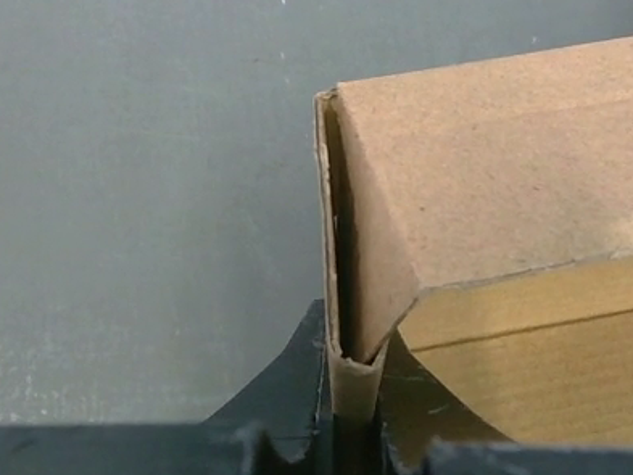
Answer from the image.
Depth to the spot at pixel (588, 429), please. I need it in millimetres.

Depth: 149 millimetres.

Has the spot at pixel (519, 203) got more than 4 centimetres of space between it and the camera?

yep

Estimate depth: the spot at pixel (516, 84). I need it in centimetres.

8.9 centimetres from the camera.

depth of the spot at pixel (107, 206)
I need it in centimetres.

Estimated at 18.7 centimetres.

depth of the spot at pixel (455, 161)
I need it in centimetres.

It's about 8.1 centimetres away.

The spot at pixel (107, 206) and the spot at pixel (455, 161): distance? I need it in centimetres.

~13.2 centimetres

